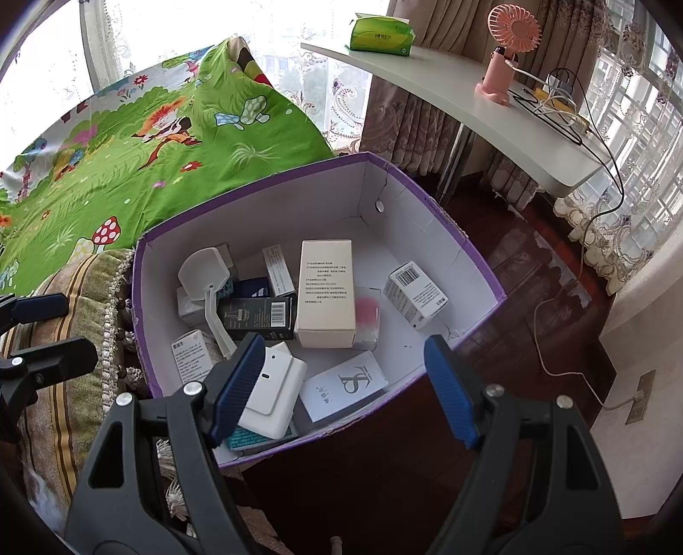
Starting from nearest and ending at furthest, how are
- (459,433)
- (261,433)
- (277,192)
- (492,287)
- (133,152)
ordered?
(459,433) → (261,433) → (492,287) → (277,192) → (133,152)

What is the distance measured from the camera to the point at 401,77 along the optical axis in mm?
305

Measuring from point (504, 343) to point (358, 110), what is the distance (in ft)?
3.606

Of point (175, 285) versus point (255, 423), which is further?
point (175, 285)

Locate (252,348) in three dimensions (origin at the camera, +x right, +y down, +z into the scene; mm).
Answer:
(-38, 34, 100)

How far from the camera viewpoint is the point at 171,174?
288 mm

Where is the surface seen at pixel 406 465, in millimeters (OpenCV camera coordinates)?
(199, 653, 663)

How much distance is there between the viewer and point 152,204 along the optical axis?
251 mm

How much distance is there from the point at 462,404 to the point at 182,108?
2.052ft

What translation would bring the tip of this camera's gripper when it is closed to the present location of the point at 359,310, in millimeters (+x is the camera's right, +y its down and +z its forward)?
(14, 10, 148)

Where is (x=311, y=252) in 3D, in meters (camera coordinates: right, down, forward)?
(-0.033, -0.013, 0.254)

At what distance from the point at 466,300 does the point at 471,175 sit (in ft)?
3.975

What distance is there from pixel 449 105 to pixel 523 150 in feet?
0.359

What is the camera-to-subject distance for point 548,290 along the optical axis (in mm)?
1058

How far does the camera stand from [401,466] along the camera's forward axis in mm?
660

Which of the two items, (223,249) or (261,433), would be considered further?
(223,249)

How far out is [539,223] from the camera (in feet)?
3.991

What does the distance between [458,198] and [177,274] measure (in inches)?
55.52

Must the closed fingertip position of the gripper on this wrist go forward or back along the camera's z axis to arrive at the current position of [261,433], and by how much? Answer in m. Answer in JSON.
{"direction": "forward", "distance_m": 0.060}

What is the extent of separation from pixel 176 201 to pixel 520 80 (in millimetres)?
1285

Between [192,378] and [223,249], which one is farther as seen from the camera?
[223,249]

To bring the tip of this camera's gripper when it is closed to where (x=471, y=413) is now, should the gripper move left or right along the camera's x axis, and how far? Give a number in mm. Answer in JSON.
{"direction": "right", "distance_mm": 36}

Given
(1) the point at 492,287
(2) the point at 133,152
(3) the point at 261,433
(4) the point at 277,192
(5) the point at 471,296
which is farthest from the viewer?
(2) the point at 133,152

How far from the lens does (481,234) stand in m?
1.225

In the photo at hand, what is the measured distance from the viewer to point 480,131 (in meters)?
0.242

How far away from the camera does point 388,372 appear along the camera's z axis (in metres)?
0.273

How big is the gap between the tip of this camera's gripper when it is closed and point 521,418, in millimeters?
90
